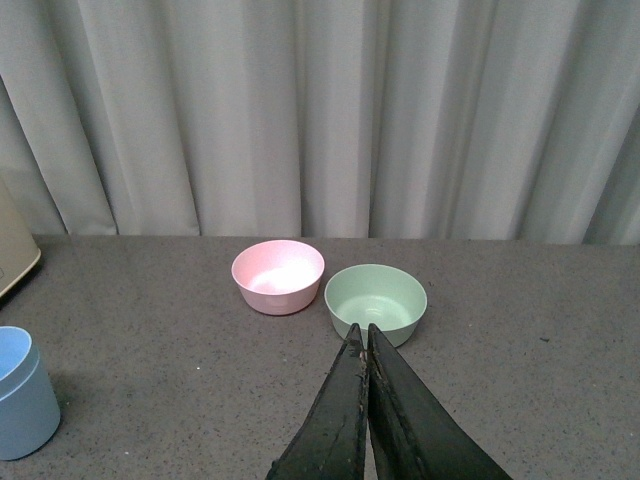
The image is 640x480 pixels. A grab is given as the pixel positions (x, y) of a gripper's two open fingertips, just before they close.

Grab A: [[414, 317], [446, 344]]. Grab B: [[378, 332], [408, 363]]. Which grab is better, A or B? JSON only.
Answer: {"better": "B", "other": "blocked"}

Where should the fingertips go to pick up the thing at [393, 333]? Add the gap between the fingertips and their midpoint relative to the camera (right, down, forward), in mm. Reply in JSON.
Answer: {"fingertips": [[363, 348], [441, 342]], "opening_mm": 89, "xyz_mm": [91, 111, 440]}

